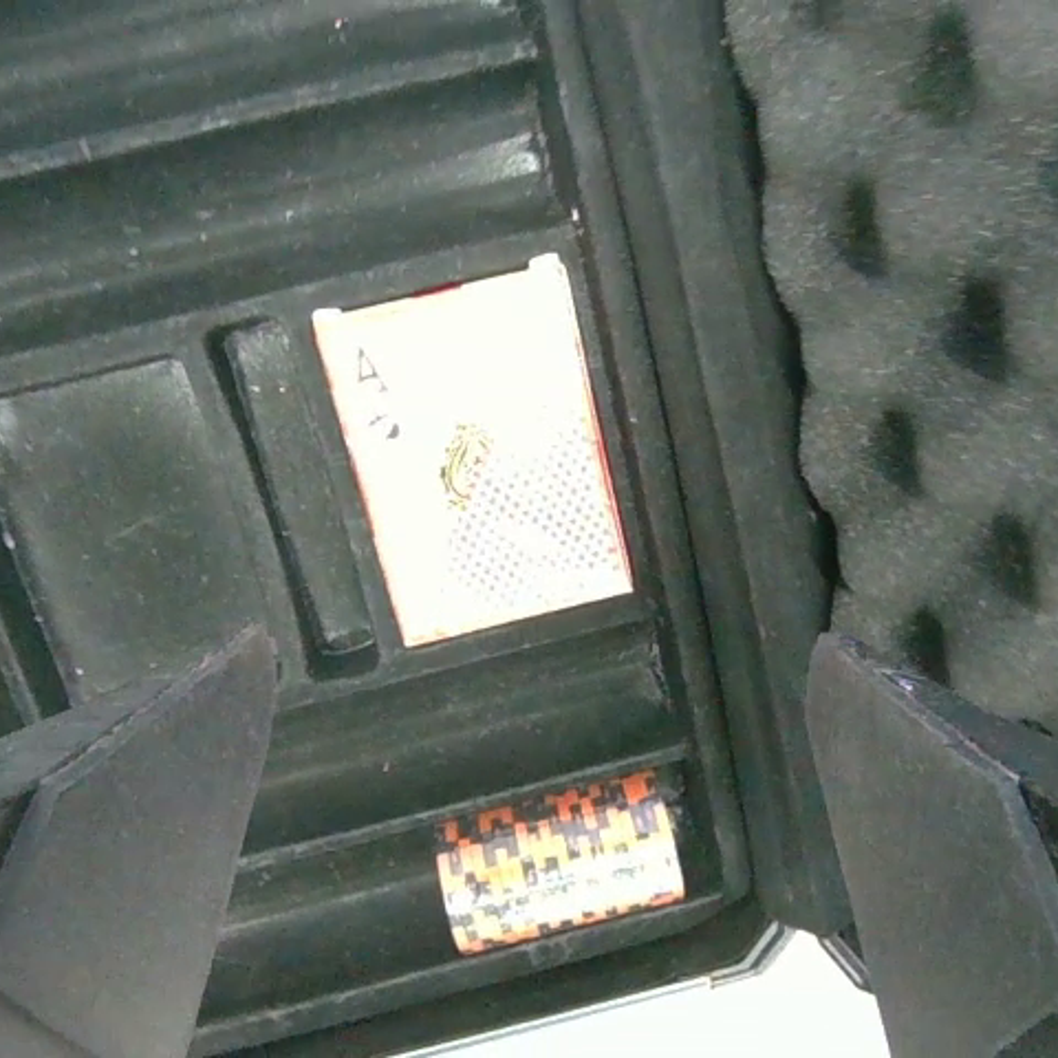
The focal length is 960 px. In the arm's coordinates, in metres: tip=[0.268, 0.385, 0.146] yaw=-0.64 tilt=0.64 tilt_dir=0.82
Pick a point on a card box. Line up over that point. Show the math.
Card box: at (479, 452)
Going straight down, the gripper lands at: (511, 498)
Gap right in the picture: about -0.008 m
Gap up in the picture: about 0.013 m
Picture right, in the arm's axes = (cos(yaw), sin(yaw)) = (cos(-0.64), sin(-0.64)) = (0.802, -0.597)
Picture up, in the arm's axes = (-sin(yaw), cos(yaw)) = (0.597, 0.802)
Move = gap right * picture right + gap up * picture up = -0.008 * (0.802, -0.597) + 0.013 * (0.597, 0.802) = (0.001, 0.015) m
Target = tip + move = (0.268, 0.385) + (0.001, 0.015) = (0.269, 0.400) m
Length of the move = sqrt(0.001^2 + 0.015^2) = 0.015 m
Lined up before moving (within 0.02 m)? 0.015 < 0.02, so yes
